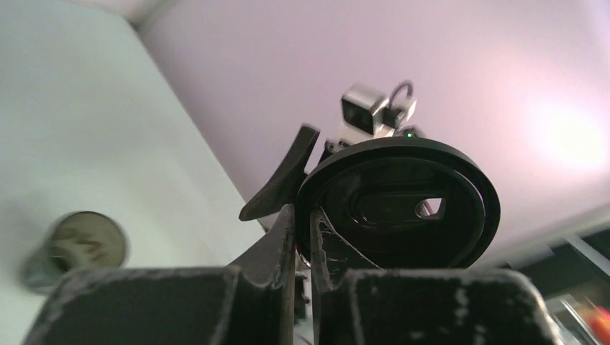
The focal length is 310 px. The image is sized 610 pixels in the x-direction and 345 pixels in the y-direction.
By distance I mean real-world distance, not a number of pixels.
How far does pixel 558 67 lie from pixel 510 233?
1.354 feet

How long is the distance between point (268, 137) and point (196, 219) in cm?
31.6

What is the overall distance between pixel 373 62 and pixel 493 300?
0.80 m

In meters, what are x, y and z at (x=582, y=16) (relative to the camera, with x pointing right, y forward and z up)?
(0.582, 0.648, 0.333)

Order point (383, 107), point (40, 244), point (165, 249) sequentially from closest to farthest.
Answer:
point (383, 107) → point (40, 244) → point (165, 249)

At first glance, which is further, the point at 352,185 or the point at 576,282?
the point at 576,282

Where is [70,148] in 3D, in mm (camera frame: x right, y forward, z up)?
(-391, 508, 42)

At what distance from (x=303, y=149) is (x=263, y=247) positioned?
0.840 ft

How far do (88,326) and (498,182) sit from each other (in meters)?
0.90

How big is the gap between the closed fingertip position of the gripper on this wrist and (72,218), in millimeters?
350

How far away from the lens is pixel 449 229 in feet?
0.46

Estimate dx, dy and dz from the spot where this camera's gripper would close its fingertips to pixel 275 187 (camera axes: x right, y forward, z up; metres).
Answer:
(-0.031, 0.171, 0.004)

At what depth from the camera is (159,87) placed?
0.80 m

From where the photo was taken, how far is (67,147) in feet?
1.65

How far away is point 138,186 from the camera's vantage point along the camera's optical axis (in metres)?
0.58

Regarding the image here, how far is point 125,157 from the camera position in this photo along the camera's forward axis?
1.951ft

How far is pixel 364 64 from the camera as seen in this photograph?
767 millimetres

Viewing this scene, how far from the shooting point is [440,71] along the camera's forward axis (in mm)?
734

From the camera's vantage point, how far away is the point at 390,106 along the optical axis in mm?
309

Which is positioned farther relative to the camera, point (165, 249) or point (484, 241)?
point (165, 249)

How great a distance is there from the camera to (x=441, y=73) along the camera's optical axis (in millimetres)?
735

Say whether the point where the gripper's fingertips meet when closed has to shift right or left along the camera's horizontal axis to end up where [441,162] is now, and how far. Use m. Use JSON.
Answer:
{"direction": "right", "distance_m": 0.052}

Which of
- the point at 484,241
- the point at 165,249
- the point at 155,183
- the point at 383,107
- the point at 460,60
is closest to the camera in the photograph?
the point at 484,241

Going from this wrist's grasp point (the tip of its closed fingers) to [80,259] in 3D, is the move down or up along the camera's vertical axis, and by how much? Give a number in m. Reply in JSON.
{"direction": "down", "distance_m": 0.094}

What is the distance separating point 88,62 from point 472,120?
34.31 inches

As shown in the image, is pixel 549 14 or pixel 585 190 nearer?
pixel 549 14

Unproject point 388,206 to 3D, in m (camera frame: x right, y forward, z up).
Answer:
(0.037, 0.139, -0.015)
